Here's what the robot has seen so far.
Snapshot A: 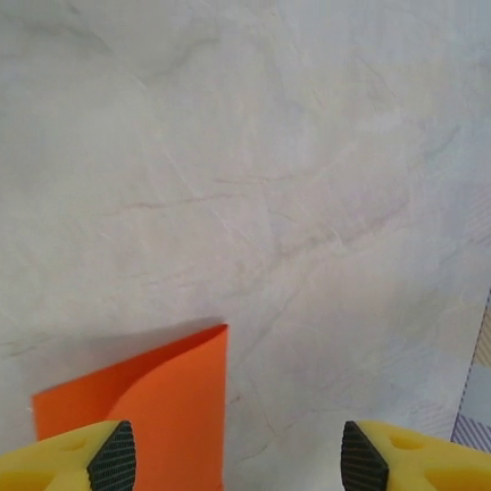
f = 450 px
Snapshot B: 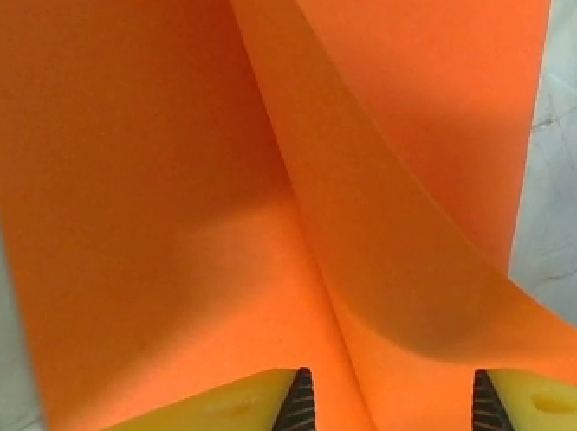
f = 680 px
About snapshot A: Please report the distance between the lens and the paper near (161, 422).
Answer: Maybe 19.8cm.
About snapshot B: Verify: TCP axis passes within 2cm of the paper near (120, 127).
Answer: no
